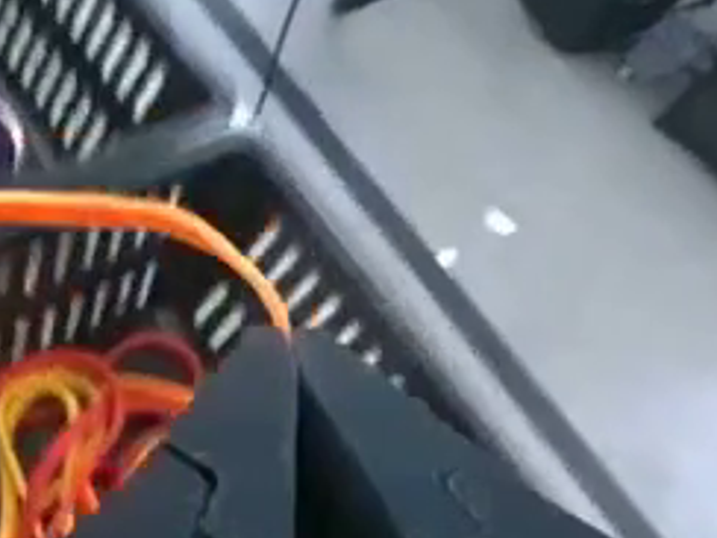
Give me the depth of the spot at pixel (x=92, y=418). (Unit: inches) Tell me briefly. The depth of the spot at pixel (x=92, y=418) is 7.8 inches.
In the actual world, the spot at pixel (x=60, y=348) is how far from the spot at pixel (x=92, y=418) (inches)? Answer in a sentence. The distance of the spot at pixel (x=60, y=348) from the spot at pixel (x=92, y=418) is about 0.9 inches.
At what distance from the camera does the spot at pixel (x=215, y=427) appear (inches)? Tell me briefly. The depth of the spot at pixel (x=215, y=427) is 3.1 inches.
What's the z-distance of the spot at pixel (x=301, y=410) from the camera (inches)? Answer in a sentence. The range from the camera to the spot at pixel (x=301, y=410) is 3.4 inches.
Is it the spot at pixel (x=89, y=363) or the spot at pixel (x=662, y=266) that's closer to the camera? Answer in a sentence. Between the spot at pixel (x=89, y=363) and the spot at pixel (x=662, y=266), the lens is nearest to the spot at pixel (x=89, y=363).
